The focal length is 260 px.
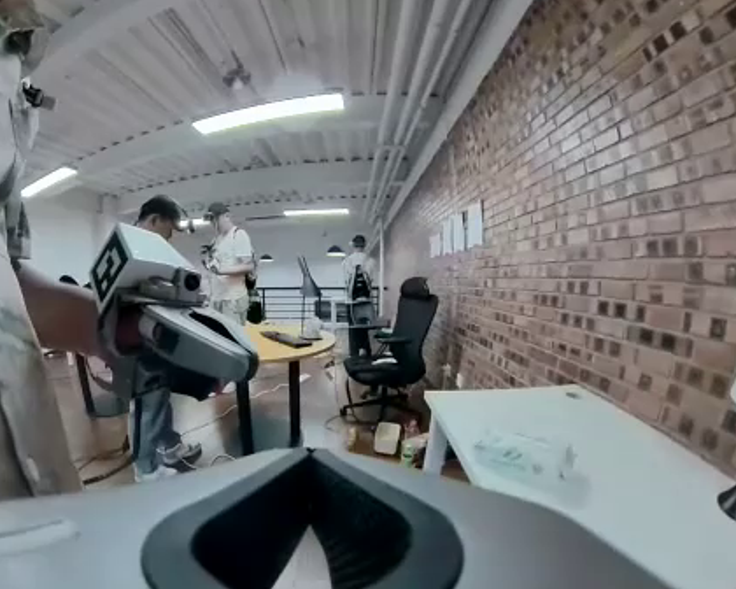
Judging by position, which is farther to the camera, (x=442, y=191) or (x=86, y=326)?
(x=442, y=191)

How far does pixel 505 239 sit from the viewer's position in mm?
1404

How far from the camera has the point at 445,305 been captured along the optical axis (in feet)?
7.644

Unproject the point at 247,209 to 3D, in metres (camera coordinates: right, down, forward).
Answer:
(-2.251, -1.692, 4.641)

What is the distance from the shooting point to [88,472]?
808 millimetres

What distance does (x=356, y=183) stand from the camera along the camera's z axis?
403.1 centimetres

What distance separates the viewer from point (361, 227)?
16.578 feet

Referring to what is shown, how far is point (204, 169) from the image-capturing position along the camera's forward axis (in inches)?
141.11

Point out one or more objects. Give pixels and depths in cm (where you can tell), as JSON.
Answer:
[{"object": "pack", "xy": [524, 453], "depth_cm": 39.9}, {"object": "office chair", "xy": [389, 340]}]

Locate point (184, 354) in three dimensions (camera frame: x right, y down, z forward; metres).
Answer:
(-0.134, 0.044, 0.161)

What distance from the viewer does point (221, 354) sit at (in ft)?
0.537

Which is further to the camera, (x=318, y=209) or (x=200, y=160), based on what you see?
(x=318, y=209)

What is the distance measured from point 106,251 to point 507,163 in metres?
1.653

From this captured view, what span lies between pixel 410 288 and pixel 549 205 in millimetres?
1194

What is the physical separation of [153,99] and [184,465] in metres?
3.177

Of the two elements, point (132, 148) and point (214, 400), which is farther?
point (132, 148)

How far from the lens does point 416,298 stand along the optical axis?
2107 millimetres

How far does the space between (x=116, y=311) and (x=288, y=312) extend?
529.2 centimetres
